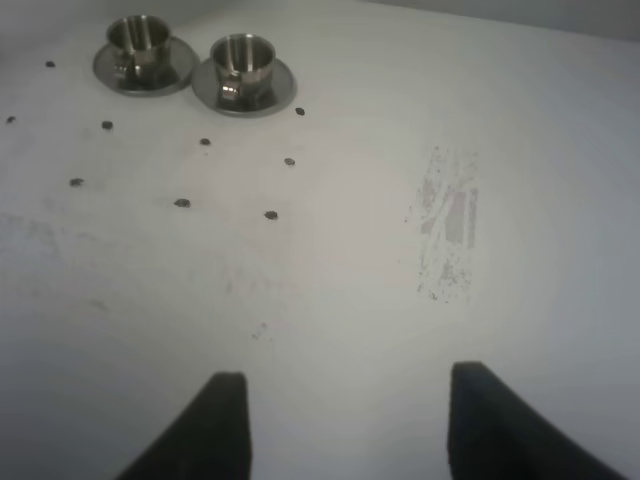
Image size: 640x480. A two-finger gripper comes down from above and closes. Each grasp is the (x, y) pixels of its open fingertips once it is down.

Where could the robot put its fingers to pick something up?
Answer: [[200, 75], [285, 75]]

